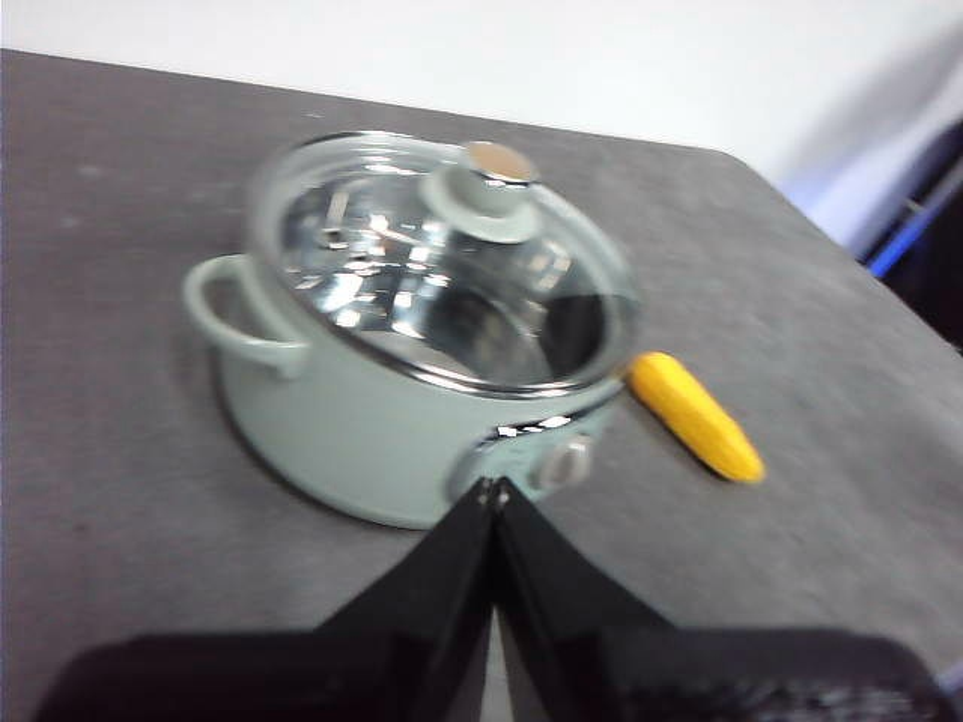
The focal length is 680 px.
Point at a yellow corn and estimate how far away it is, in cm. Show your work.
Pixel: (664, 384)
Endpoints: (679, 438), (716, 401)
Apparent span = sqrt((716 - 679)^2 + (438 - 401)^2) = 52 px
Actual span: about 4.3 cm
Depth = focal length * actual span / apparent span = 680 * 4.3 / 52 = 56.2 cm
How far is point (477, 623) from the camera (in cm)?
10.6
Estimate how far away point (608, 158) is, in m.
0.97
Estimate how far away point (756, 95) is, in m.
1.13
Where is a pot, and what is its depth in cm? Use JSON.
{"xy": [419, 337], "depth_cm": 52.8}
